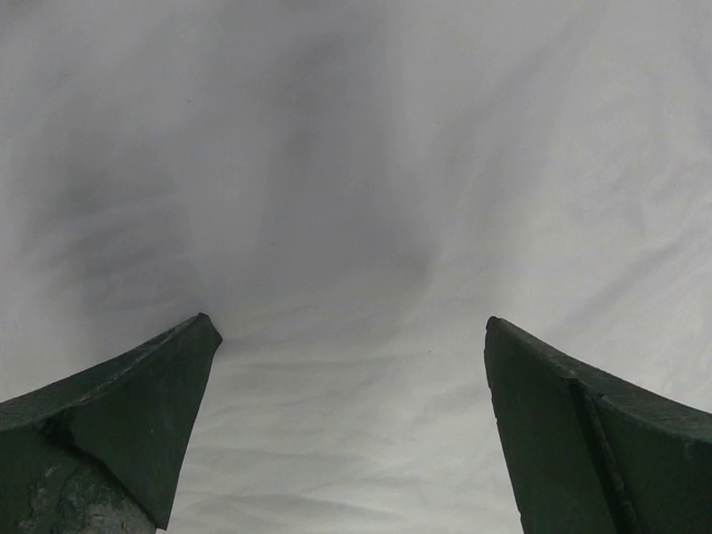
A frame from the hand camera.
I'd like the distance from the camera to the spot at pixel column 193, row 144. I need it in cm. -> 13.4 cm
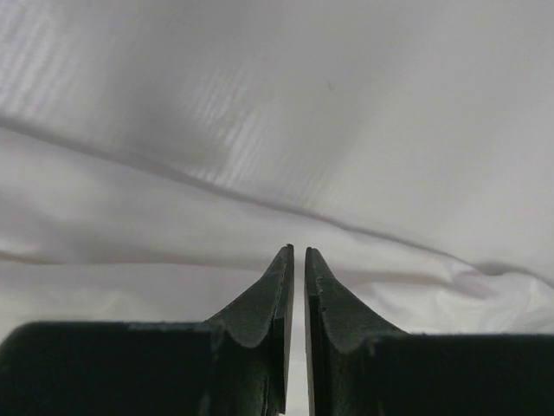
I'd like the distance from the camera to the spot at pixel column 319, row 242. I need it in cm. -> 22.7 cm
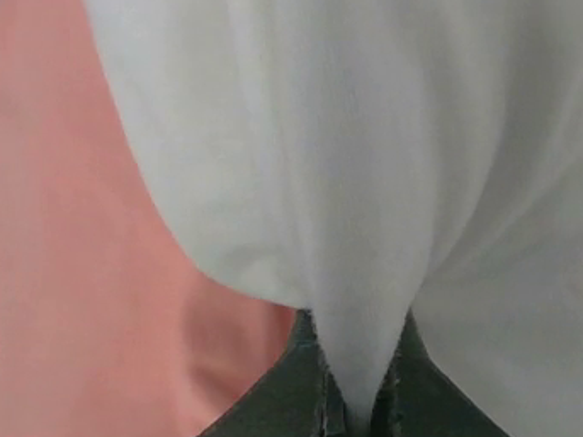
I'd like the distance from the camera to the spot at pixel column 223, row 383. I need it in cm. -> 22.7 cm
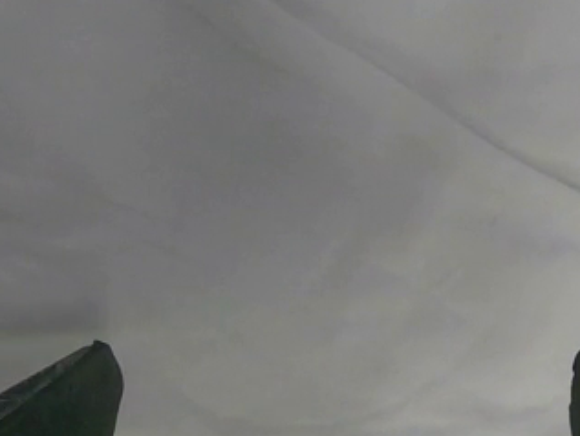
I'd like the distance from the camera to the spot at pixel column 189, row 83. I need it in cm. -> 15.9 cm
